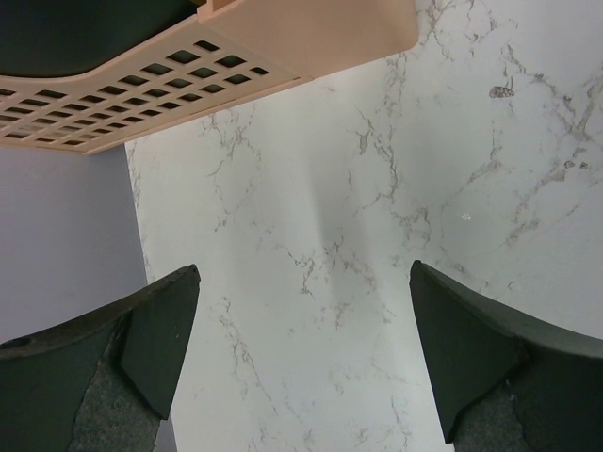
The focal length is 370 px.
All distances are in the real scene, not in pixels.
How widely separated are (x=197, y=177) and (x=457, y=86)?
19.0 cm

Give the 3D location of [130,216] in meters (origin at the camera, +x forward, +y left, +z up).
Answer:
(0.332, 0.159, 0.010)

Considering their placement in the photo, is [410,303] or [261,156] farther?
[261,156]

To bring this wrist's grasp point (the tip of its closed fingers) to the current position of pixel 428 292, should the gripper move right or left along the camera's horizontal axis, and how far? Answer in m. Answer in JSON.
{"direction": "right", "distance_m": 0.044}

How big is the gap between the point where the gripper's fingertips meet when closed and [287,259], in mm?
96

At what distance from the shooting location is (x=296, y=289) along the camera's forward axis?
0.243 meters

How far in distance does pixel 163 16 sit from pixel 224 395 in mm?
254

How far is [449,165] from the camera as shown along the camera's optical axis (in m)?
0.190

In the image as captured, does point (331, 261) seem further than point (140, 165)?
No

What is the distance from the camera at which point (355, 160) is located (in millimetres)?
216

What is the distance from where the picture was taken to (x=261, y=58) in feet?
0.637

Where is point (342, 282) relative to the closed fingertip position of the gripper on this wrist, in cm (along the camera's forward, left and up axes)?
(7.6, -2.3, -1.5)

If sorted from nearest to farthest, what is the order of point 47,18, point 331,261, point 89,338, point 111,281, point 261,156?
point 89,338 → point 47,18 → point 331,261 → point 261,156 → point 111,281

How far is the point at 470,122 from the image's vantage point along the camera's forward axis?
18.4 centimetres

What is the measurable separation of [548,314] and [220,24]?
0.648 feet

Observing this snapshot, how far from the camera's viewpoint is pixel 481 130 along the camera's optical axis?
18.1 cm

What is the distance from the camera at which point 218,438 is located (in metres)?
0.290

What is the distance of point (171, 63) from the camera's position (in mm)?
191

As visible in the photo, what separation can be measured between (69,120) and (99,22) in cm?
13.4

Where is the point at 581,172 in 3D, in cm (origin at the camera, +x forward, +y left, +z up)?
(16.2, -12.2, 2.4)

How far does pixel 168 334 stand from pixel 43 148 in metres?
0.297

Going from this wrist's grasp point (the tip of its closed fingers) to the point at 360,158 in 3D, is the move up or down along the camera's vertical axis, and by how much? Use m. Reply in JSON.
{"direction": "up", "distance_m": 0.059}

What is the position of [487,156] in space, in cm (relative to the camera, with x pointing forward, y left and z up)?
(18.1, -8.9, 3.5)

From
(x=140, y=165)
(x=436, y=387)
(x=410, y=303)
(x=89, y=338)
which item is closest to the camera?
(x=89, y=338)

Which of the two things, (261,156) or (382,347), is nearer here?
(382,347)

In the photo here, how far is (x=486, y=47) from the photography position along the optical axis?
178 millimetres

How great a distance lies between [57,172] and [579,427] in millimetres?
390
